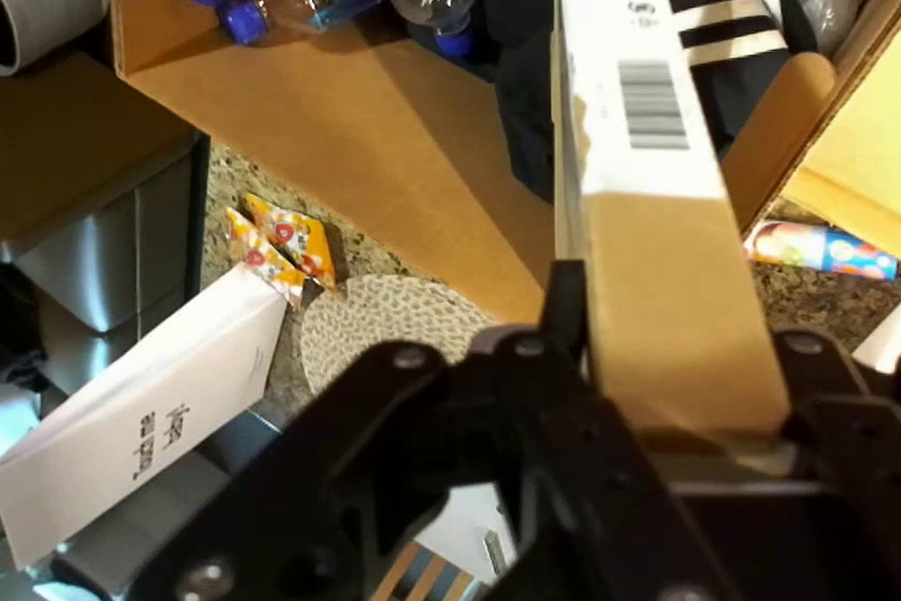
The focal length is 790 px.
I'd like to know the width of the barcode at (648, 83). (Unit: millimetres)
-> 12 mm
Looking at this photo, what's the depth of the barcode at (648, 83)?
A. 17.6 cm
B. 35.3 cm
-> A.
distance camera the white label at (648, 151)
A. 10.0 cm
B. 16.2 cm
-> B.
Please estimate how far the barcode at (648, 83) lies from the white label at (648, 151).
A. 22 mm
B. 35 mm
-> A.
